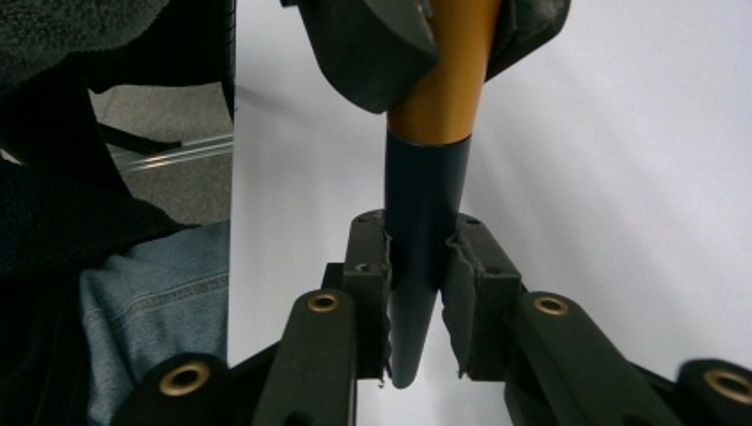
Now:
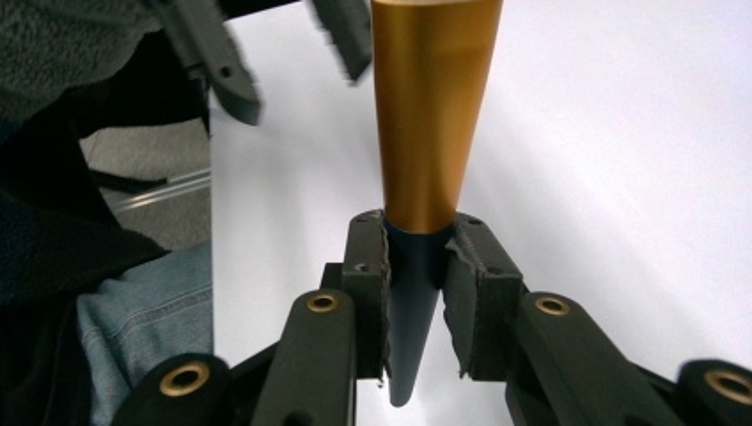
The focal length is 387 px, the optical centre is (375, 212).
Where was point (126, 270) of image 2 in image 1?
[135, 246]
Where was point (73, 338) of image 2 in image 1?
[74, 318]
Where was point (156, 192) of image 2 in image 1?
[170, 155]
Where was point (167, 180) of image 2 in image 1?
[181, 143]
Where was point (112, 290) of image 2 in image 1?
[118, 267]
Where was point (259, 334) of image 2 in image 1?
hidden
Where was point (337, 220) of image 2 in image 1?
hidden
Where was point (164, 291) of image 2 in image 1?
[173, 275]
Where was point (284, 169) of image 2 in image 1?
[317, 155]
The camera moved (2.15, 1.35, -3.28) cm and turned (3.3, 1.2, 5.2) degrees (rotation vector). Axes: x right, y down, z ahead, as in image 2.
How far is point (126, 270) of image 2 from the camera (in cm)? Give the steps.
Match in image 1: (135, 246)
Lens distortion: small
With the camera's turn undone = (135, 246) rotated by (-3.3, -1.2, -5.2) degrees = (127, 292)
Shift in y = 292 - 270 = 22 px
Pixels from centre = 292 - 212 = 80 px
Depth = (focal length * move down - pixels from centre * move ahead) / shift = (387 * 1.35 - 80 * (-3.28)) / 22 = (522.45 - (-262.4)) / 22 = 784.85 / 22 = 35.7 cm
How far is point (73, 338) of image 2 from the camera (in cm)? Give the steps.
Match in image 1: (74, 318)
Lens distortion: small
With the camera's turn undone = (74, 318) rotated by (-3.3, -1.2, -5.2) degrees = (67, 373)
Shift in y = 373 - 338 = 35 px
Pixels from centre = 373 - 212 = 161 px
Depth = (focal length * move down - pixels from centre * move ahead) / shift = (387 * 1.35 - 161 * (-3.28)) / 35 = (522.45 - (-528.08)) / 35 = 1050.53 / 35 = 30.0 cm
